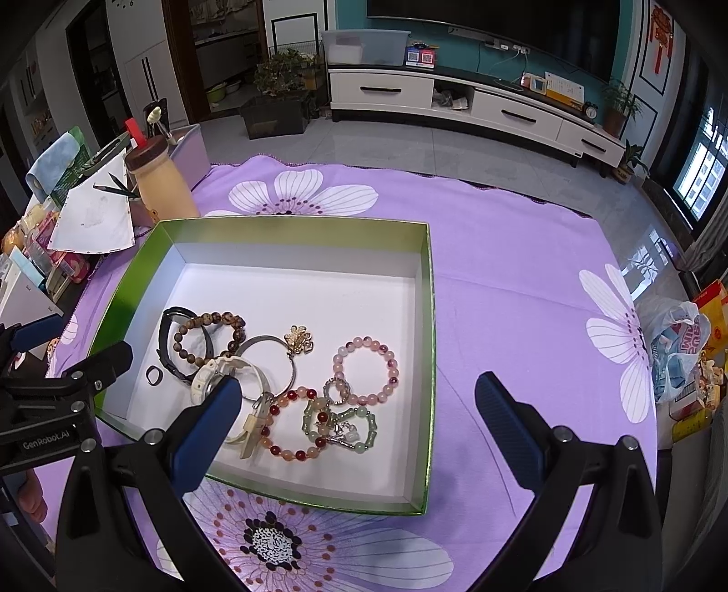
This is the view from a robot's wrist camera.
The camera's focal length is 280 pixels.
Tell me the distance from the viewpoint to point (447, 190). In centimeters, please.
The camera is 36.7 centimeters from point (447, 190).
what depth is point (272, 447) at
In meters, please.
0.187 meters or so.
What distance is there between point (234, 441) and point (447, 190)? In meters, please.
Close to 0.394 meters.
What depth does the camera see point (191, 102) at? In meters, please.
1.698 meters from the camera.
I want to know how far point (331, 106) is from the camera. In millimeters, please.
Its depth is about 1422 millimeters.
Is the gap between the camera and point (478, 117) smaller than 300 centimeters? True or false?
true
